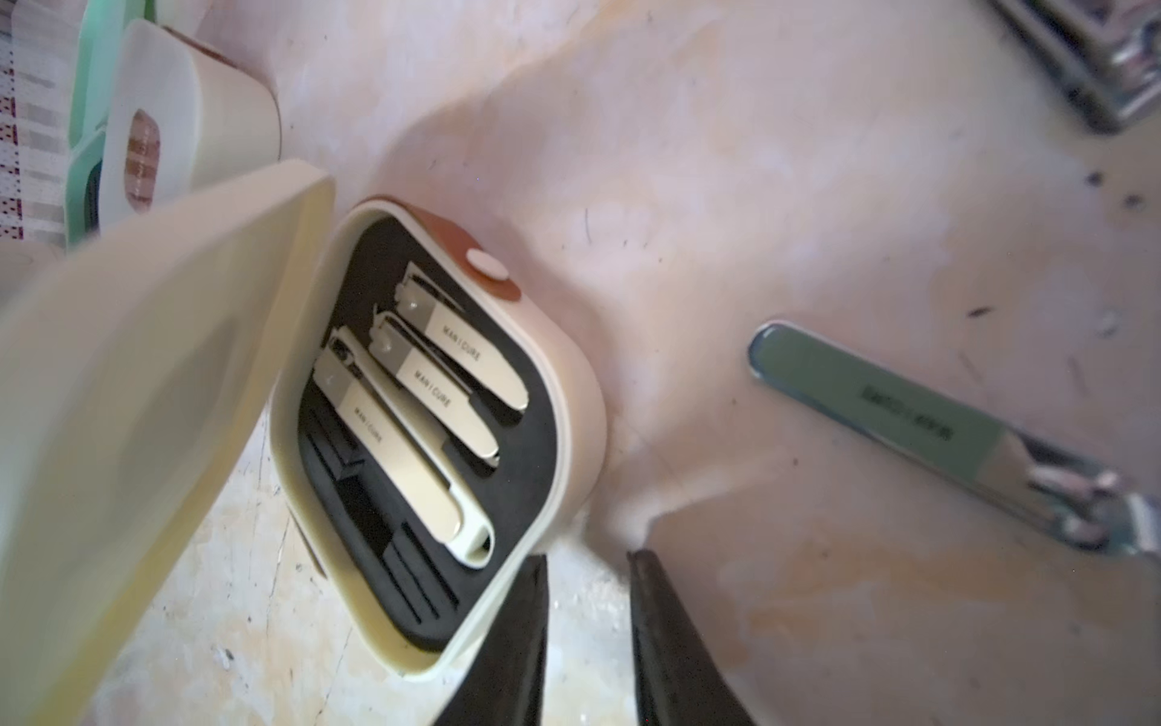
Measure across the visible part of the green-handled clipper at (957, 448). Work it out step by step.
Physical size ~ 1.2 cm
Opposite edges: (945, 476), (975, 409)
Apparent size = sqrt((975 - 945)**2 + (476 - 409)**2) = 73 px
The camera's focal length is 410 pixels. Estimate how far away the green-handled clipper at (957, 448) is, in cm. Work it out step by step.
Distance from the camera = focal length * physical size / apparent size = 410 * 1.2 / 73 = 6.7 cm
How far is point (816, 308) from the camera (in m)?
0.083
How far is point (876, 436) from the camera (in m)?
0.076
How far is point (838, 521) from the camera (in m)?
0.082
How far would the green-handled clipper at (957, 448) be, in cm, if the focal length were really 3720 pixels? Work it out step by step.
Distance from the camera = focal length * physical size / apparent size = 3720 * 1.2 / 73 = 61.2 cm
